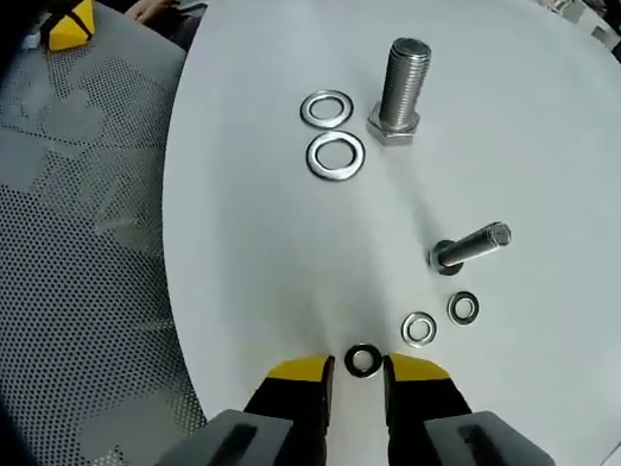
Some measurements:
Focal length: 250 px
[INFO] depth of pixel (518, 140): 5.3 in.
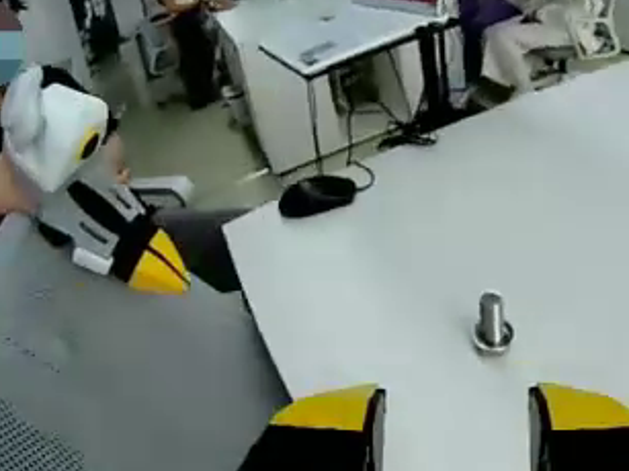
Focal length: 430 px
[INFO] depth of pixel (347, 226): 21.8 in.
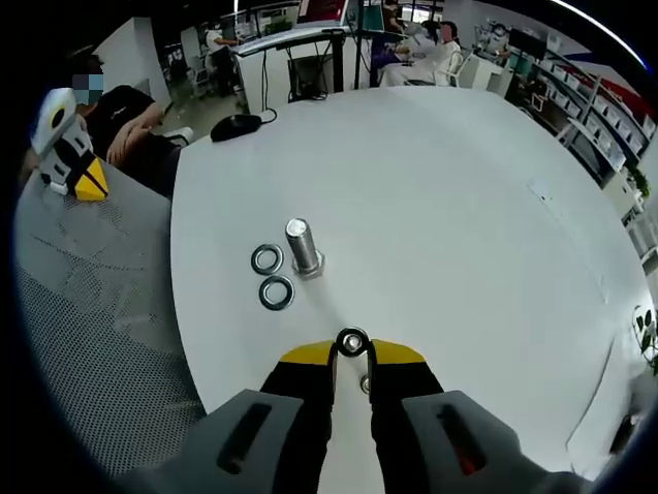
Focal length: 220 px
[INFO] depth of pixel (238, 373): 6.6 in.
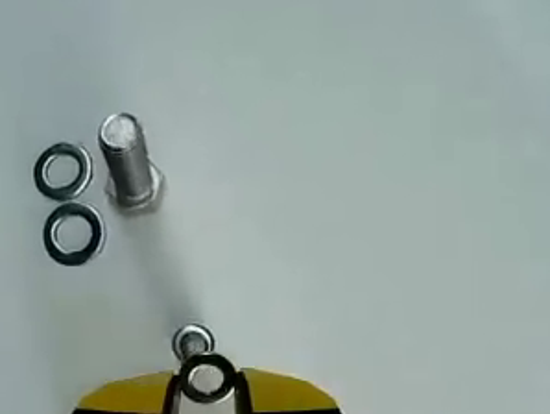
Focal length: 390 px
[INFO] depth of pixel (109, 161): 6.0 in.
